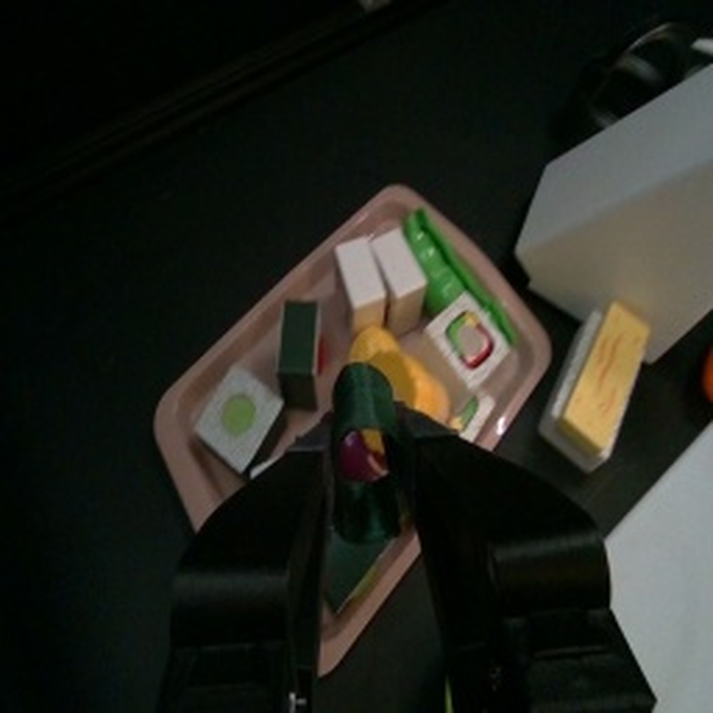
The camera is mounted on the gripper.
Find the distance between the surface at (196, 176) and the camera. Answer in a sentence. From where the picture was taken, the surface at (196, 176) is about 14.0 in away.
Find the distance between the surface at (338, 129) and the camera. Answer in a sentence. From where the picture was taken, the surface at (338, 129) is about 14.7 in away.
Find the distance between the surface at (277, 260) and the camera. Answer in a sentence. From where the picture was taken, the surface at (277, 260) is about 13.0 in away.
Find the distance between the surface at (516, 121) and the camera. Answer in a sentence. From where the picture was taken, the surface at (516, 121) is about 15.0 in away.
